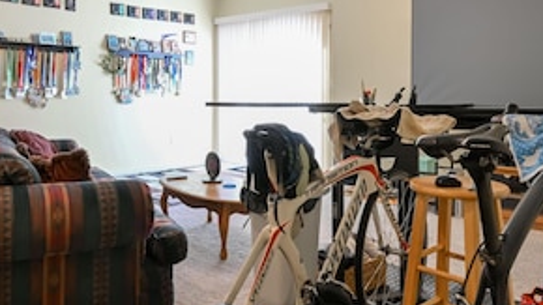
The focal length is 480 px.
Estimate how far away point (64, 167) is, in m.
2.408
